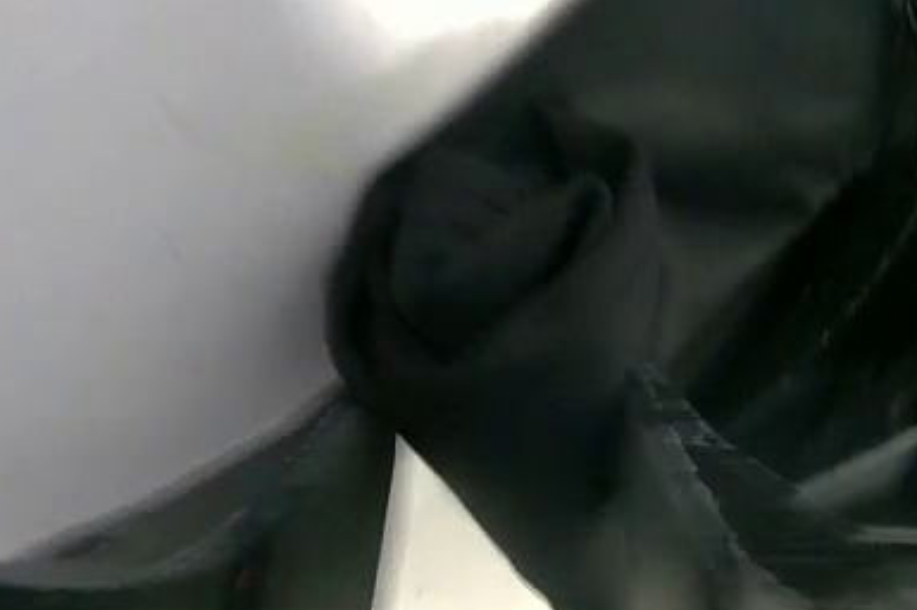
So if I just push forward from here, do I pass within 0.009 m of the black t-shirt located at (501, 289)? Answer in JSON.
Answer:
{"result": false}
